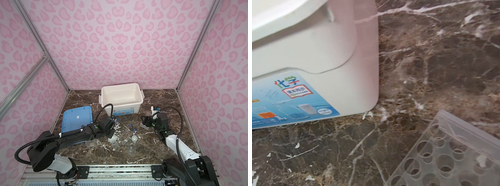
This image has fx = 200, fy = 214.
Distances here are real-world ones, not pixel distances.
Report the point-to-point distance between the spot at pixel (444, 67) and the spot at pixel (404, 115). They're about 7.4 cm apart.
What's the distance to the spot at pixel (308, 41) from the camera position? 14.3 cm or so.
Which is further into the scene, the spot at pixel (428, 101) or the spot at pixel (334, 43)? My answer is the spot at pixel (428, 101).
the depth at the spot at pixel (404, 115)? Around 25.1 cm.
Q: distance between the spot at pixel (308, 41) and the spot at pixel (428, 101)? Straight line: 15.9 cm.
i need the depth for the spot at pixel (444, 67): Its depth is about 26.8 cm.
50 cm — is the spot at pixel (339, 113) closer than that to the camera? Yes.
